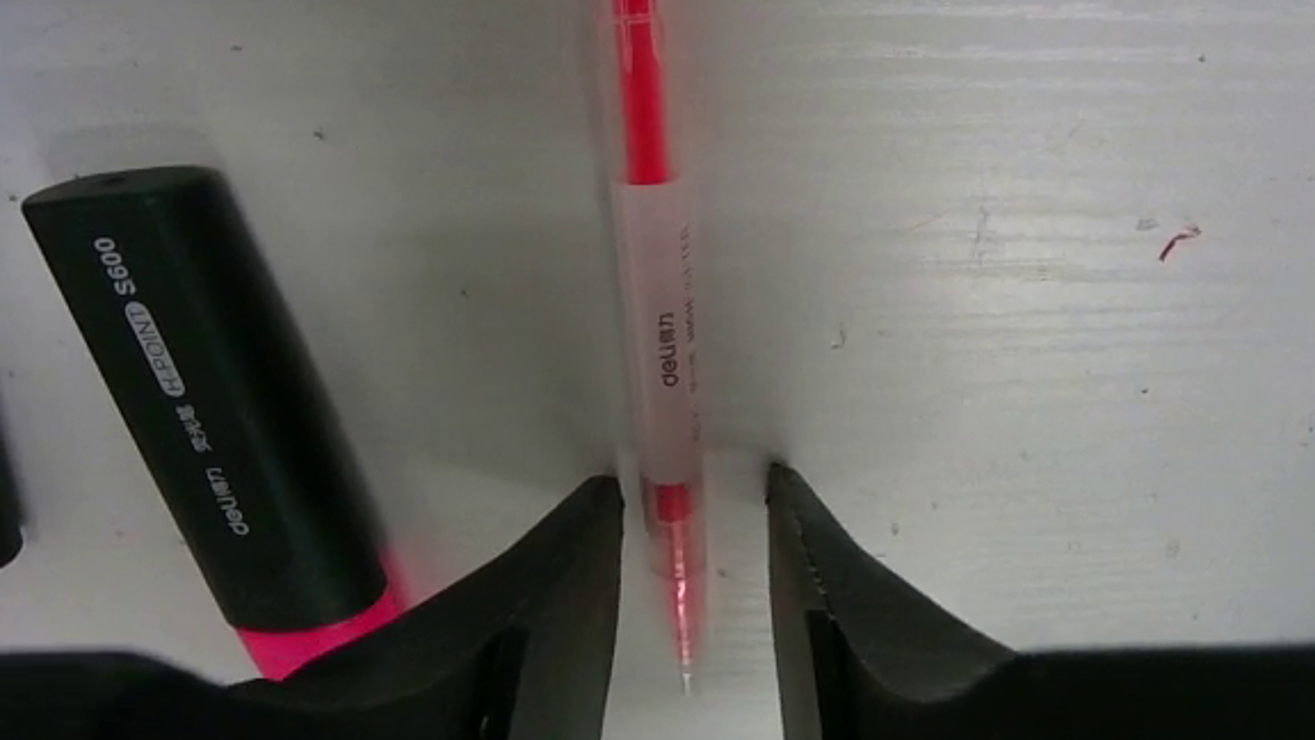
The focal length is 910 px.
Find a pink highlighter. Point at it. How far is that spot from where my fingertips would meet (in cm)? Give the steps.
Where the fingertips would meet: at (694, 491), depth ≈ 14.9 cm
Pink highlighter: at (156, 263), depth ≈ 11.4 cm
Forward = object depth - fingertip depth = 11.4 - 14.9 = -3.5 cm
Right of the fingertips ≈ -6.7 cm
Down from the fingertips ≈ -3.3 cm
Total distance = sqrt(forward^2 + right^2 + down^2) = sqrt((-3.5)^2 + (-6.7)^2 + (-3.3)^2) = 8.2 cm
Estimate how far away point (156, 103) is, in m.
0.113
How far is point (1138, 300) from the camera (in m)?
0.130
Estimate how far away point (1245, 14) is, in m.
0.108
